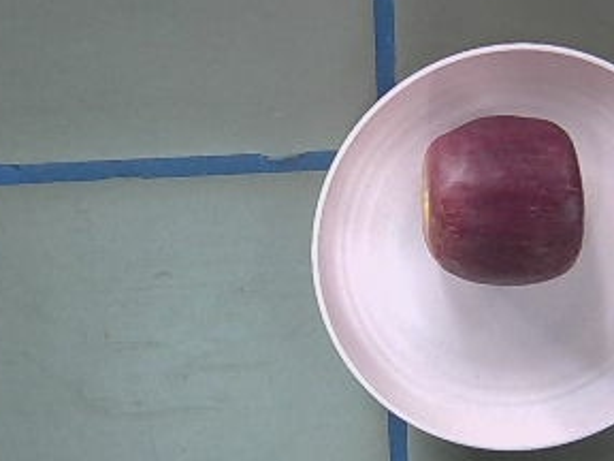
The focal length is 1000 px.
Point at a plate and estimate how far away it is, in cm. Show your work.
Location: (536, 366)
Edge pixels: (516, 43), (516, 449)
Size in the image = 449 - 43 = 406 px
Actual size ~ 19.8 cm
Depth = focal length * actual size / size in the image = 1000 * 19.8 / 406 = 48.8 cm
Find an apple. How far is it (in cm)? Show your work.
Location: (502, 173)
Edge pixels: (503, 116), (503, 284)
Size in the image = 284 - 116 = 168 px
Actual size ~ 7.4 cm
Depth = focal length * actual size / size in the image = 1000 * 7.4 / 168 = 44.0 cm
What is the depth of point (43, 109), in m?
0.50
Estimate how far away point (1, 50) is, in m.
0.49
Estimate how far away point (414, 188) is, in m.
0.50
